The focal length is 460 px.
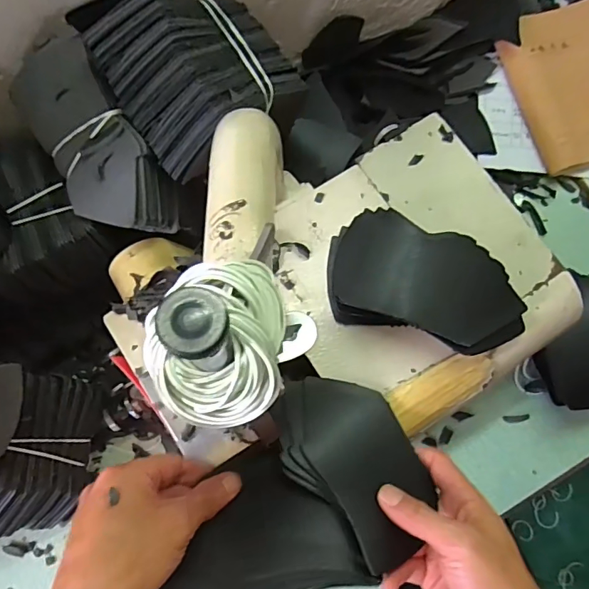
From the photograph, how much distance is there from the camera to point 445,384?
0.354 meters

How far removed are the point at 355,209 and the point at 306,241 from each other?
0.163 feet

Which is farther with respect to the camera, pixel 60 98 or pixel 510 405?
pixel 510 405

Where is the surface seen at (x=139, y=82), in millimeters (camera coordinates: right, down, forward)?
(-112, -150, 363)

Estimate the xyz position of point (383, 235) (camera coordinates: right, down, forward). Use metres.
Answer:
(0.069, -0.042, 0.363)

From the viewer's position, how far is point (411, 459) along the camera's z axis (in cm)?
32.3

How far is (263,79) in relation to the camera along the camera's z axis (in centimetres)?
39.2

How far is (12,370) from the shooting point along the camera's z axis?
1.192 feet

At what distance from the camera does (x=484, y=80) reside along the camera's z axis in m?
0.623

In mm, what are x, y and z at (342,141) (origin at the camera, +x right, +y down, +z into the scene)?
(52, -158, 518)

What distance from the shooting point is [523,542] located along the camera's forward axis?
3.849 ft

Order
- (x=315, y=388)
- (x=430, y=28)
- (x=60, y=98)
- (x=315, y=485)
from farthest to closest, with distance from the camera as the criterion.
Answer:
1. (x=430, y=28)
2. (x=60, y=98)
3. (x=315, y=388)
4. (x=315, y=485)

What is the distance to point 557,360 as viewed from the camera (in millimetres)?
456

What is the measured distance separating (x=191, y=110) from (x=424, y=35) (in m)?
0.378

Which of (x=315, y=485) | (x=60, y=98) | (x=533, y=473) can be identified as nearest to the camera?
(x=315, y=485)

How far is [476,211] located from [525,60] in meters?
0.330

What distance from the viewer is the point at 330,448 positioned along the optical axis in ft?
1.041

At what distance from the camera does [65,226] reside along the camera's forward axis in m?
0.389

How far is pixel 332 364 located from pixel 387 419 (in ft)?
0.199

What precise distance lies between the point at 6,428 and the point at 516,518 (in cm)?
128.5

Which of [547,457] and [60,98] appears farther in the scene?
[547,457]

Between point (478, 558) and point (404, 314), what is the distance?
0.167 m

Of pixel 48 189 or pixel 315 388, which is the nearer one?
pixel 315 388
